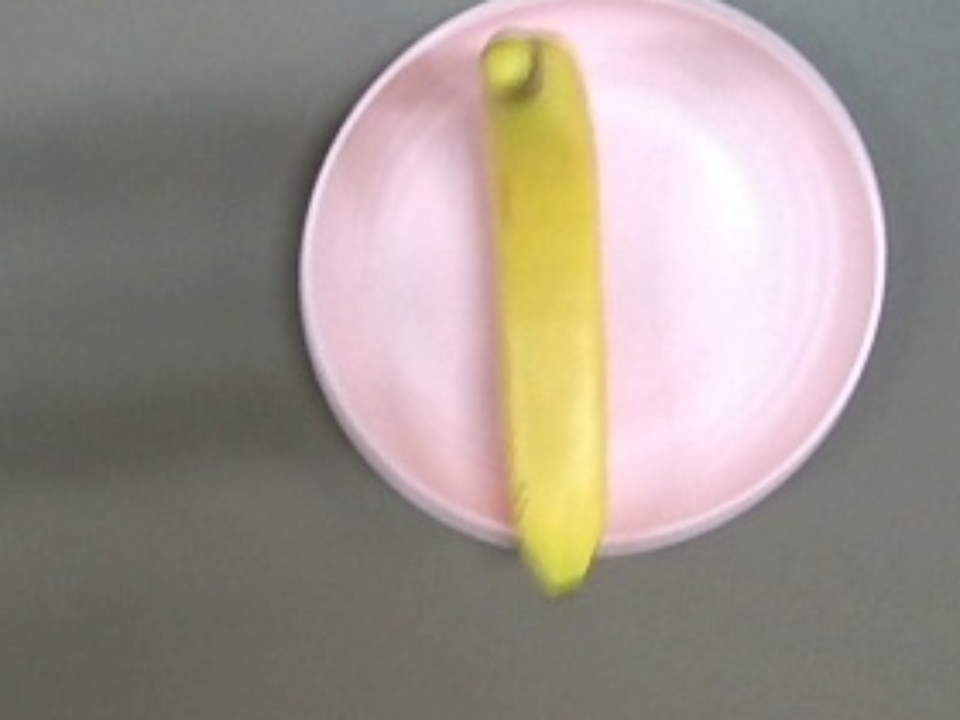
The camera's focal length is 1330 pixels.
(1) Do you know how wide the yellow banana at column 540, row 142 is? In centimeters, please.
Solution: 3.5 cm
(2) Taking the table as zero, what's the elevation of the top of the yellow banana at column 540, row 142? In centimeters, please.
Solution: 9.4 cm
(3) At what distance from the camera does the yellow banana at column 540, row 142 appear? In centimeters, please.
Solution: 39.9 cm
